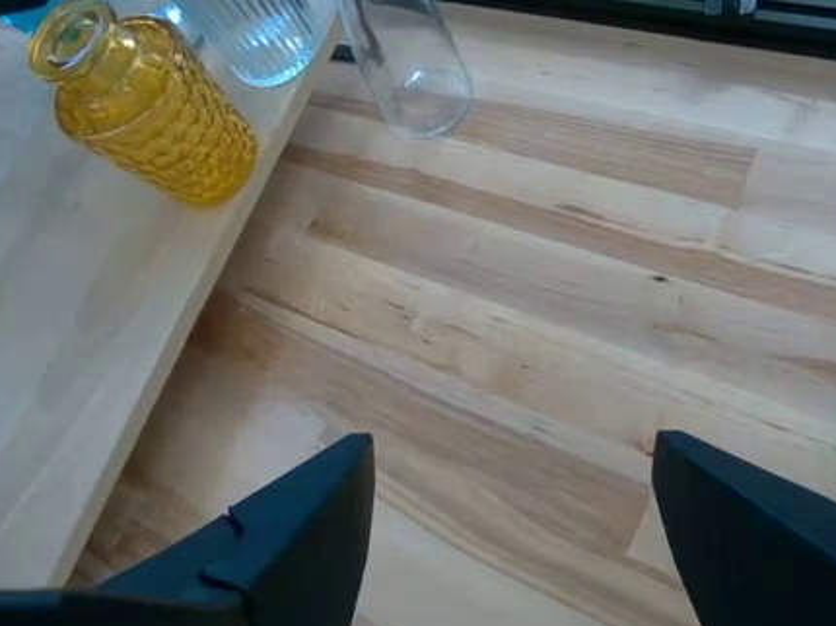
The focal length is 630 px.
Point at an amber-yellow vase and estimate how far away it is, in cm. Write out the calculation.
Position in the image: (142, 105)
Edge pixels: (110, 160), (181, 37)
Apparent size = sqrt((181 - 110)^2 + (160 - 37)^2) = 142 px
Physical size: about 6.8 cm
Depth = focal length * physical size / apparent size = 630 * 6.8 / 142 = 30.2 cm
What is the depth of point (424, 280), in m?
0.358
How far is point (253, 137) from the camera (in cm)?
35.9
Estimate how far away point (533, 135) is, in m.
0.368
